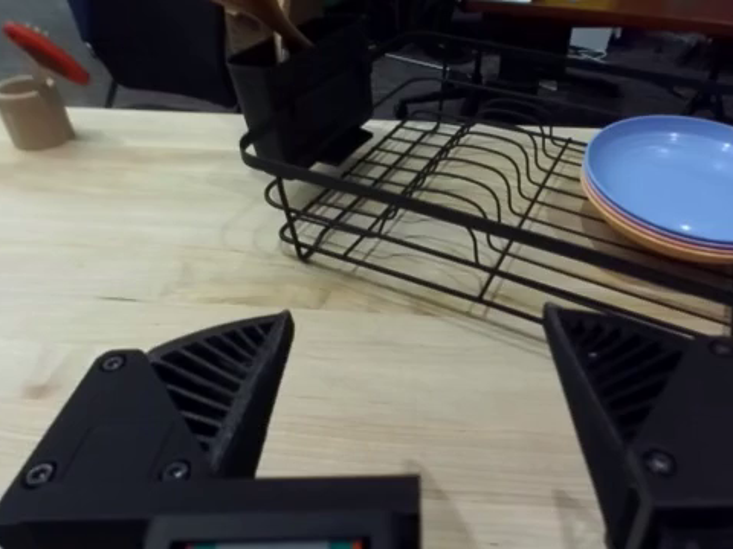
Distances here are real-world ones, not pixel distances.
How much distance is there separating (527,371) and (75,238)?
0.382 meters

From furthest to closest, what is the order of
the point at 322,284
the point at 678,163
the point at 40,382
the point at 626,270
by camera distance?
the point at 678,163 → the point at 322,284 → the point at 40,382 → the point at 626,270

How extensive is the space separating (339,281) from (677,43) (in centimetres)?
352.6

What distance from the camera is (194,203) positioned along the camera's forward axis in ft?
1.712

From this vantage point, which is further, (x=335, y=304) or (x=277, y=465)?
(x=335, y=304)

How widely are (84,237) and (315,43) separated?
0.837 feet

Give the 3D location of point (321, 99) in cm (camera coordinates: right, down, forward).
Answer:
(-3.8, -15.0, 48.2)

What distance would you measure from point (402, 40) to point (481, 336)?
337mm

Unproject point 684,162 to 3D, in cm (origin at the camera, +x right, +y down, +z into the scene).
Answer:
(28.1, -9.9, 47.2)

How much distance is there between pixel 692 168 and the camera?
0.465 meters

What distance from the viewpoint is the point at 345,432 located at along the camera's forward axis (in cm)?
33.2

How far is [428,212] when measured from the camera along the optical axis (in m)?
0.344

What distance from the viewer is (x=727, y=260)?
0.374 metres

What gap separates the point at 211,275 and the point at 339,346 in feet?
0.424

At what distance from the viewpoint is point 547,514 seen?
28.8cm

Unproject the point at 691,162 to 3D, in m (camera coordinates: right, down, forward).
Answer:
(0.286, -0.099, 0.470)

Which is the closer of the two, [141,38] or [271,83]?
[271,83]

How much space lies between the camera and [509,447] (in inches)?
12.52

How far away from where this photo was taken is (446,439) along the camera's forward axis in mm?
324

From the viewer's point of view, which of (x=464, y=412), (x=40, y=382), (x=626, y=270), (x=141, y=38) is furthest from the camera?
(x=141, y=38)

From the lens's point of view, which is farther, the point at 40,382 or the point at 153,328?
the point at 153,328

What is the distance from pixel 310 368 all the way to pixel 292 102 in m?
0.219

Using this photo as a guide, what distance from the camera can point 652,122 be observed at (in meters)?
0.486
